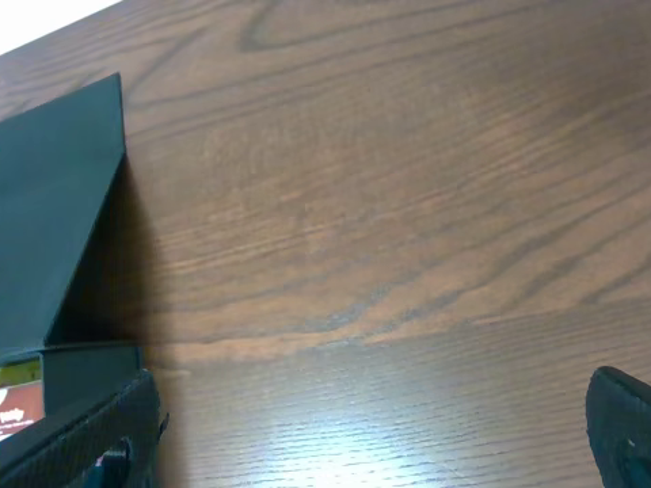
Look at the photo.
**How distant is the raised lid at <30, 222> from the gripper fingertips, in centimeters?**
40.0 cm

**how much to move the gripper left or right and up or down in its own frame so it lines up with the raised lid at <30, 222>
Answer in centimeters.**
28.8 cm left, 6.8 cm down

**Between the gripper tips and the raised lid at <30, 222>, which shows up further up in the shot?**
the raised lid at <30, 222>

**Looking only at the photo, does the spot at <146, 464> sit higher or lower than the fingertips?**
lower

